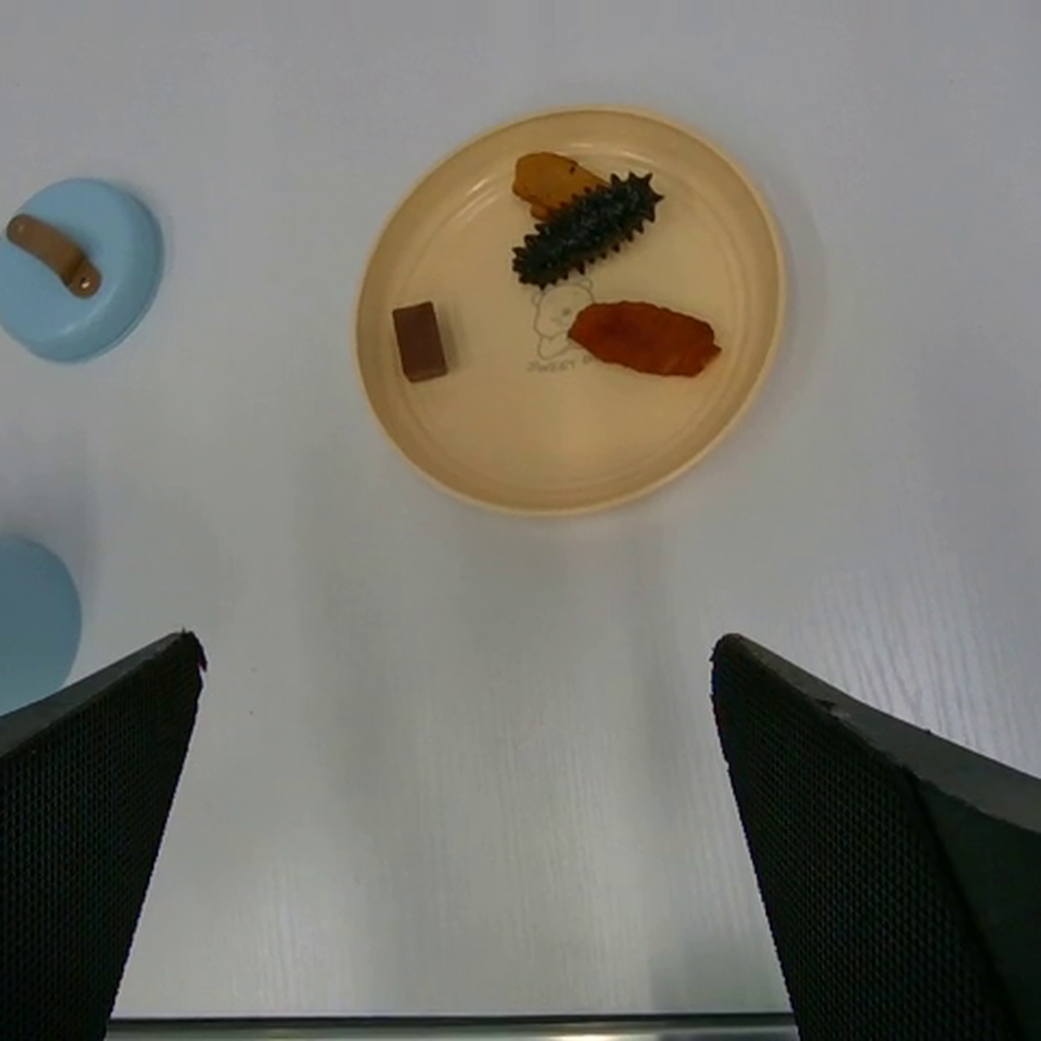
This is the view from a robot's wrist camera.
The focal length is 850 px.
Input: Planning a pinch grasp: is the lid narrower than the 5 cm finger gap? Return a boolean.
Output: false
Input: How far off is the plate @ x=536, y=445 from the brown cube @ x=419, y=341? Roughly is fine.
Output: ~8 cm
